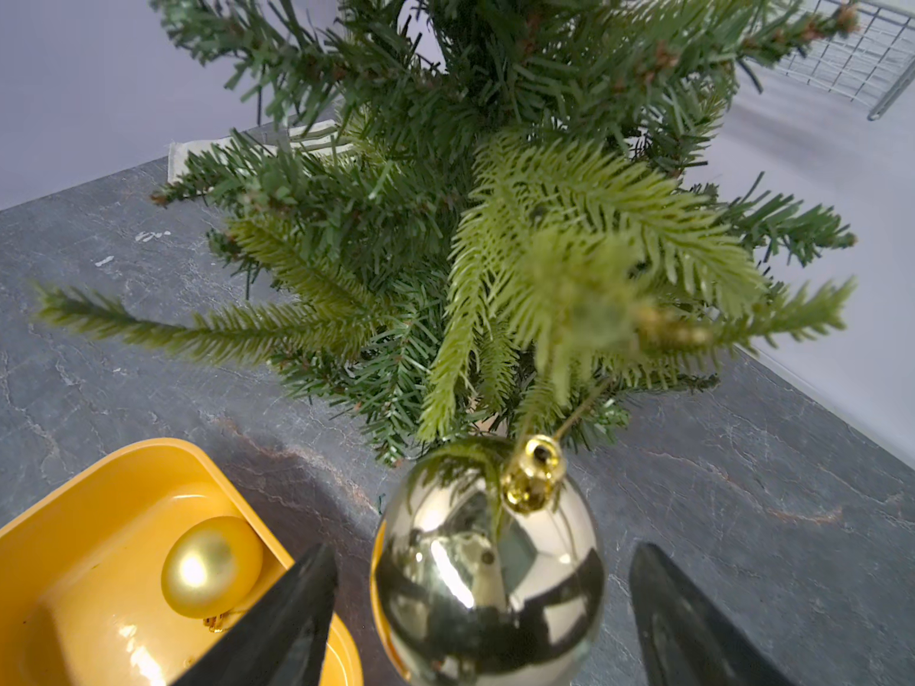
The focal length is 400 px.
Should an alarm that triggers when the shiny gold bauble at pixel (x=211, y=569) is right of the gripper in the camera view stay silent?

yes

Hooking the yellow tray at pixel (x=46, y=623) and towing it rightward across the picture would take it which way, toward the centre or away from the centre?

toward the centre

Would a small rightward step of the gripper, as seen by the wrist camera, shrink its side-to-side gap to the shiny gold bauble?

no

